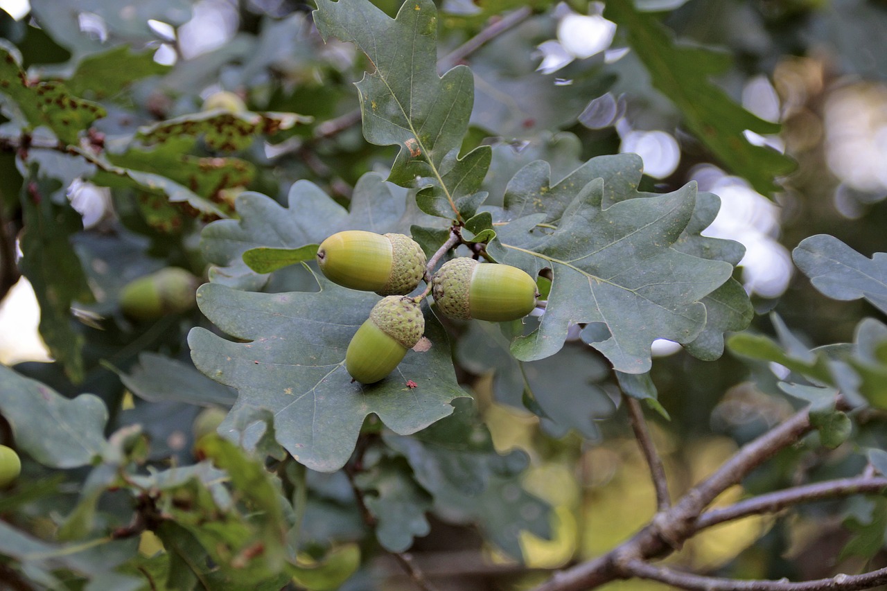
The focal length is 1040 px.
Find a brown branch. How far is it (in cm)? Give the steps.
Pixel: (648, 452)
Edge pixels: (626, 394), (667, 508)
Apparent size = sqrt((667 - 626)**2 + (508 - 394)**2) = 121 px
Real size ~ 3.8 cm
Depth = focal length * real size / apparent size = 1040 * 3.8 / 121 = 32.7 cm
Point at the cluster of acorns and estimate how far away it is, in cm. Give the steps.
Pixel: (404, 312)
Edge pixels: (327, 278), (537, 294)
Apparent size = sqrt((537 - 327)**2 + (294 - 278)**2) = 211 px
Real size ~ 5.1 cm
Depth = focal length * real size / apparent size = 1040 * 5.1 / 211 = 25.1 cm
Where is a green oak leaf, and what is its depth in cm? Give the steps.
Pixel: (316, 367)
Edge pixels: (193, 330), (449, 413)
Apparent size = sqrt((449 - 193)**2 + (413 - 330)**2) = 269 px
Real size ~ 6.7 cm
Depth = focal length * real size / apparent size = 1040 * 6.7 / 269 = 25.9 cm
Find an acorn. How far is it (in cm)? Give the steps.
Pixel: (373, 262)
Edge pixels: (317, 253), (424, 269)
Apparent size = sqrt((424 - 317)**2 + (269 - 253)**2) = 108 px
Real size ~ 2.6 cm
Depth = focal length * real size / apparent size = 1040 * 2.6 / 108 = 25.0 cm
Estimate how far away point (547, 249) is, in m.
0.268
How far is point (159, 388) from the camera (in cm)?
34.5
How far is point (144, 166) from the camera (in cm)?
34.7
